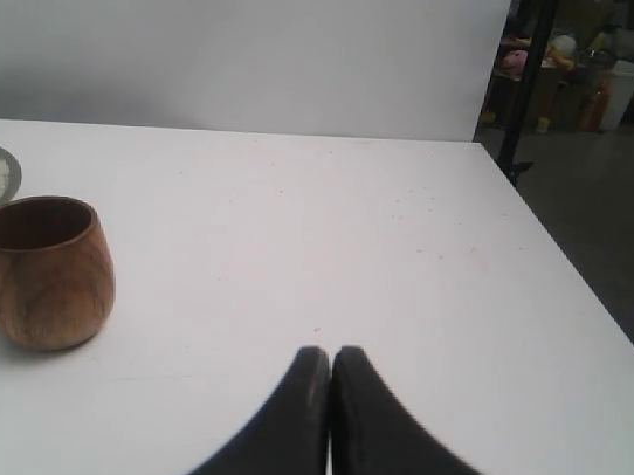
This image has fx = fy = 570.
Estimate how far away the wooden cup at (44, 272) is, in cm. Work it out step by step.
Real size ≈ 9.4 cm
Opposite edges: (26, 199), (63, 348)
Size in pixels = √((63 - 26)² + (348 - 199)²) = 154 px
Depth = focal length × real size / size in pixels = 570 × 9.4 / 154 = 34.8 cm
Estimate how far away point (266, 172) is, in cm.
59.9
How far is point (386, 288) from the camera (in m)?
0.449
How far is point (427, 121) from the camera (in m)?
0.710
